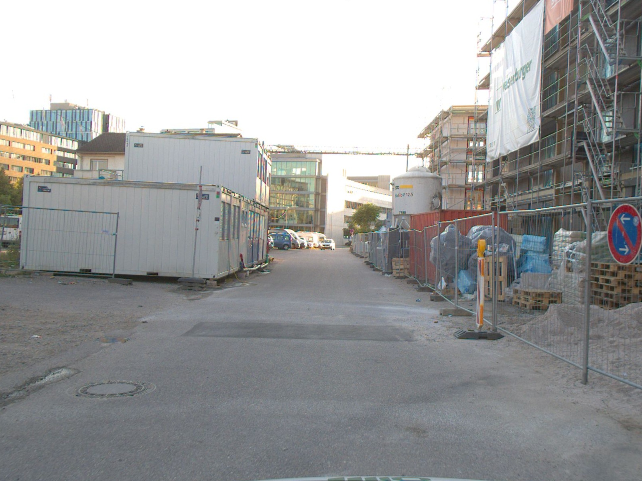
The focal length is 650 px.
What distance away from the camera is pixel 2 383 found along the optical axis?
6.68 metres

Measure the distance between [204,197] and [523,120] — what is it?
1689 centimetres

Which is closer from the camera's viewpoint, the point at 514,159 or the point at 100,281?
the point at 100,281

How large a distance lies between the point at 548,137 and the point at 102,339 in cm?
2534

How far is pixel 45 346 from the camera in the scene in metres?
8.72

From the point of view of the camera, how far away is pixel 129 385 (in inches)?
269

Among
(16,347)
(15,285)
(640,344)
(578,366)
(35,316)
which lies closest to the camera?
(578,366)

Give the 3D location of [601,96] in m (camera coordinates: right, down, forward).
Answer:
(8.67, -4.25, 19.73)

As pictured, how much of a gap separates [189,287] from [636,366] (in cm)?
1366

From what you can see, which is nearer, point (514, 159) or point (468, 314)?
point (468, 314)

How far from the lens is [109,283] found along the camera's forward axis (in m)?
19.2

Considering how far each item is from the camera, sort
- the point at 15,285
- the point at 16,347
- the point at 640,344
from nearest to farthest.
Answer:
the point at 16,347 → the point at 640,344 → the point at 15,285

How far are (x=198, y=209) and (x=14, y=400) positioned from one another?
1341 centimetres

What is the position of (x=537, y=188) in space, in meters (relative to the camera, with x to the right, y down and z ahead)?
(9.42, -2.14, 27.92)

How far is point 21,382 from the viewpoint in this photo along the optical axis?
6.76 metres

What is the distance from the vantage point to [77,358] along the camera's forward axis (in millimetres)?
8116

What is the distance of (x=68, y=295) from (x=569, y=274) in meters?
11.8

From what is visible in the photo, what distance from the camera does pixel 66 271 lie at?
66.5 feet

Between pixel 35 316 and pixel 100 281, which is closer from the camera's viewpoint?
pixel 35 316

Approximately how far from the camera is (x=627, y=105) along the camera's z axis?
21777 mm

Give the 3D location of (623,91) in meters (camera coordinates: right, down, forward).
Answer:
(10.21, -4.81, 21.51)

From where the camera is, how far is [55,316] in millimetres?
11916

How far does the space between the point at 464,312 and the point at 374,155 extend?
2537 centimetres
